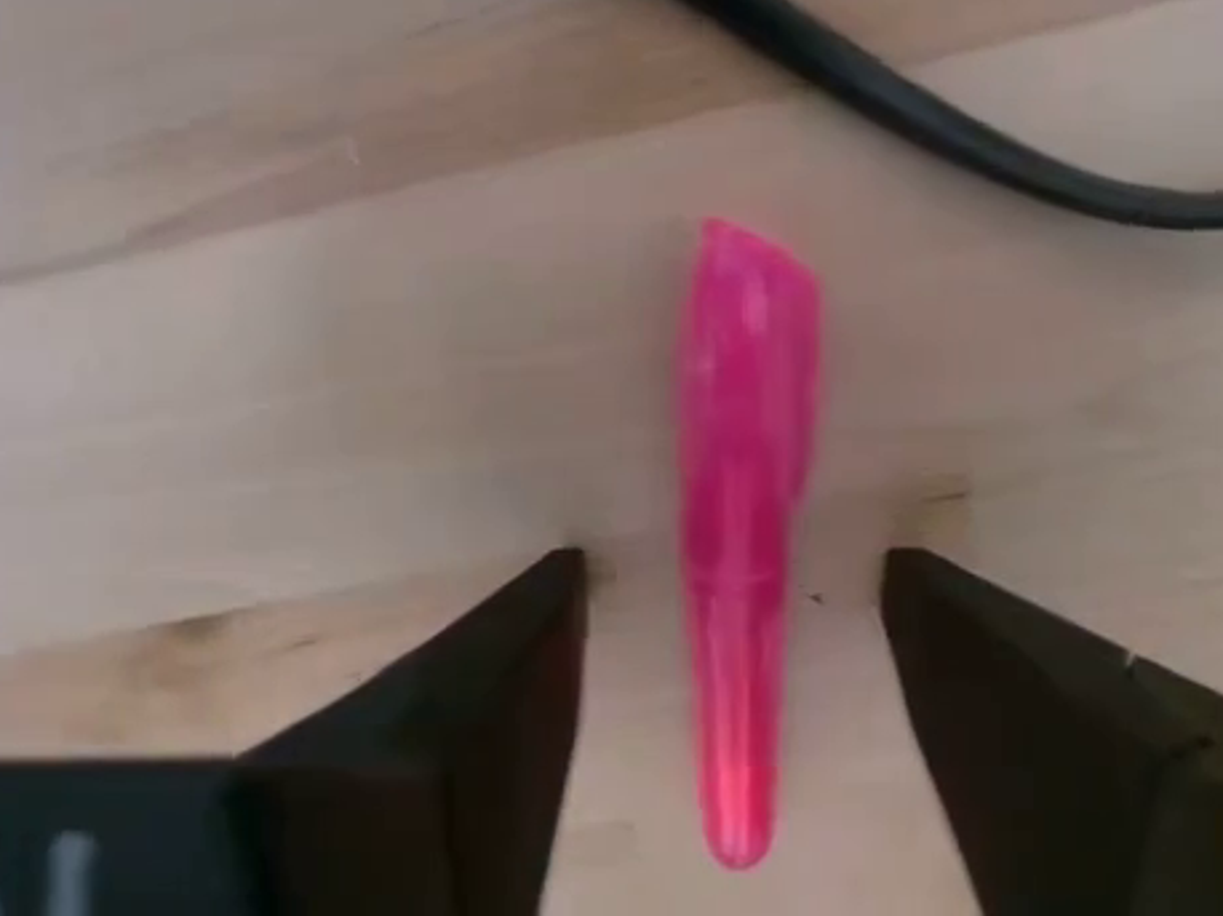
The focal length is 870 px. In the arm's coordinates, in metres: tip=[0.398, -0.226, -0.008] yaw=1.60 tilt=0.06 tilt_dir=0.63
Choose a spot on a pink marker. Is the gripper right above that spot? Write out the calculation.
Pink marker: pixel (743, 516)
Where the gripper would land: (746, 593)
Gap right in the image ≈ -0.002 m
Gap up in the image ≈ 0.014 m
Image right, in the arm's axes = (cos(yaw), sin(yaw)) = (cos(1.60), sin(1.60)) = (-0.029, 1.000)
Image up, in the arm's axes = (-sin(yaw), cos(yaw)) = (-1.000, -0.029)
Move = gap right × image right + gap up × image up = -0.002 × (-0.029, 1.000) + 0.014 × (-1.000, -0.029) = (-0.014, -0.002) m
New position = tip + move = (0.398, -0.226) + (-0.014, -0.002) = (0.384, -0.228) m
Length of the move = √((-0.014)² + (-0.002)²) = 0.014 m
Lined up (within 0.02 m)? 0.014 < 0.02, so yes
